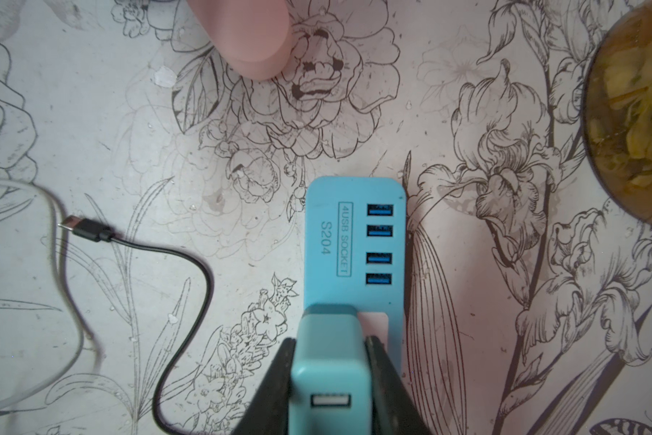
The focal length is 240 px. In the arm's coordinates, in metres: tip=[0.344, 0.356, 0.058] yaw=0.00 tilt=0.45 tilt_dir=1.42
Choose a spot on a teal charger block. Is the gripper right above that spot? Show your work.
Teal charger block: at (329, 376)
Going straight down, the gripper lands at: (331, 352)
Offset right in the picture ≈ -0.003 m
Offset up in the picture ≈ 0.006 m (measured in the arm's xy plane; from this camera angle, the point appears below the landing spot)
Picture right, in the arm's axes = (cos(yaw), sin(yaw)) = (cos(0.00), sin(0.00)) = (1.000, 0.000)
Picture up, in the arm's axes = (-sin(yaw), cos(yaw)) = (0.000, 1.000)
Move = offset right · picture right + offset up · picture up = -0.003 · (1.000, 0.000) + 0.006 · (0.000, 1.000) = (-0.003, 0.006) m
New position = tip + move = (0.344, 0.356) + (-0.003, 0.006) = (0.341, 0.362) m
Distance to move = √((-0.003)² + 0.006²) = 0.007 m
Lined up (within 0.02 m)? 0.007 < 0.02, so yes
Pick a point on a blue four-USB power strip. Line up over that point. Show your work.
Blue four-USB power strip: at (326, 245)
Going straight down, the gripper lands at: (331, 352)
Offset right in the picture ≈ -0.001 m
Offset up in the picture ≈ 0.037 m
Picture right, in the arm's axes = (cos(yaw), sin(yaw)) = (cos(0.00), sin(0.00)) = (1.000, 0.000)
Picture up, in the arm's axes = (-sin(yaw), cos(yaw)) = (0.000, 1.000)
Move = offset right · picture right + offset up · picture up = -0.001 · (1.000, 0.000) + 0.037 · (0.000, 1.000) = (-0.001, 0.037) m
New position = tip + move = (0.344, 0.356) + (-0.001, 0.037) = (0.343, 0.393) m
Distance to move = √((-0.001)² + 0.037²) = 0.037 m
Lined up before moving (within 0.02 m)? 0.037 ≥ 0.02, so no
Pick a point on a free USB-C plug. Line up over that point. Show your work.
Free USB-C plug: at (82, 226)
Going straight down, the gripper lands at: (331, 352)
Offset right in the picture ≈ -0.133 m
Offset up in the picture ≈ 0.042 m
Picture right, in the arm's axes = (cos(yaw), sin(yaw)) = (cos(0.00), sin(0.00)) = (1.000, 0.000)
Picture up, in the arm's axes = (-sin(yaw), cos(yaw)) = (0.000, 1.000)
Move = offset right · picture right + offset up · picture up = -0.133 · (1.000, 0.000) + 0.042 · (0.000, 1.000) = (-0.133, 0.042) m
New position = tip + move = (0.344, 0.356) + (-0.133, 0.042) = (0.211, 0.398) m
Distance to move = √((-0.133)² + 0.042²) = 0.139 m
Lined up before moving (within 0.02 m)? 0.139 ≥ 0.02, so no
